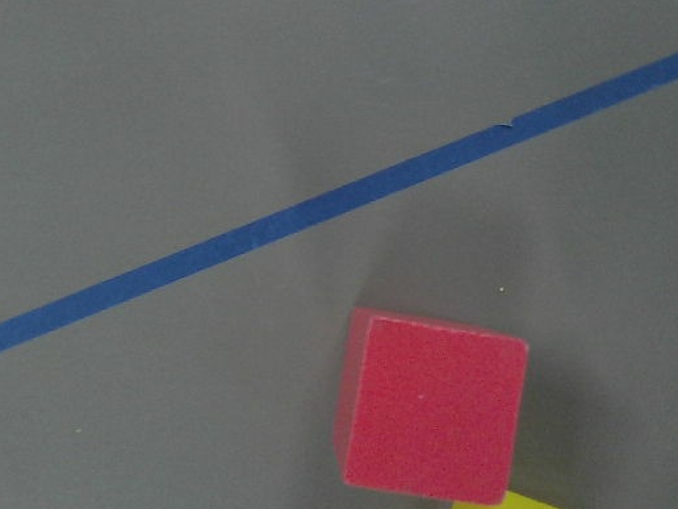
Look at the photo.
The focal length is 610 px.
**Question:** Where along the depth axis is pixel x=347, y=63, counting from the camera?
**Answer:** 23.4 cm.

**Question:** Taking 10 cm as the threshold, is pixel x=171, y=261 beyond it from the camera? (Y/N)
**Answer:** Y.

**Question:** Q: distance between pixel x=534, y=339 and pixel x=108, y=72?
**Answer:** 19.2 cm.

